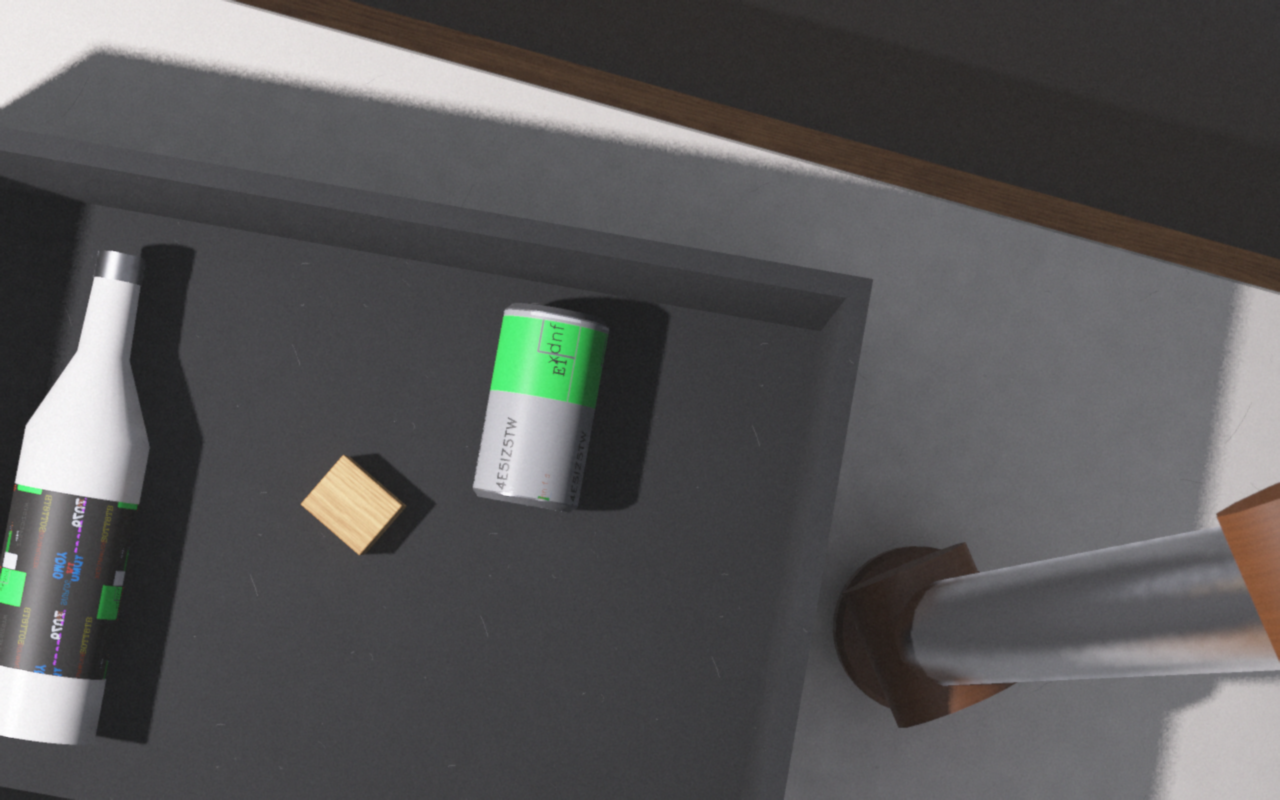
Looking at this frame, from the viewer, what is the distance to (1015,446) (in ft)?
5.067

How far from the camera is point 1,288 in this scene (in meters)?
1.553

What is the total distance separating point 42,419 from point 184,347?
11.0 centimetres

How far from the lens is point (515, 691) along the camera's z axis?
153.6cm

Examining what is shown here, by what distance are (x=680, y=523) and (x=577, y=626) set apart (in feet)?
0.303

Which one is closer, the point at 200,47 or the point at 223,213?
the point at 223,213

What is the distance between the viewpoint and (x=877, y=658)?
142.1cm

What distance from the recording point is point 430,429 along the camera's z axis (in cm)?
154.5

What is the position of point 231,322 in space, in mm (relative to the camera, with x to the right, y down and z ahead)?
(-261, -50, 1551)

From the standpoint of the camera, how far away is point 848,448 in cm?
154.5

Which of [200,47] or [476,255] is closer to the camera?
[476,255]

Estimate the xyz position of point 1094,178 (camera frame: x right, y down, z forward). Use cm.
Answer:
(41.2, -20.1, 219.8)

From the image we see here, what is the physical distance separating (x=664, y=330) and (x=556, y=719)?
0.840 ft

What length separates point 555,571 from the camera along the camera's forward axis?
154.0 cm

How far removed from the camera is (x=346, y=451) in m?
1.545

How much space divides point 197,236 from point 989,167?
0.962 meters
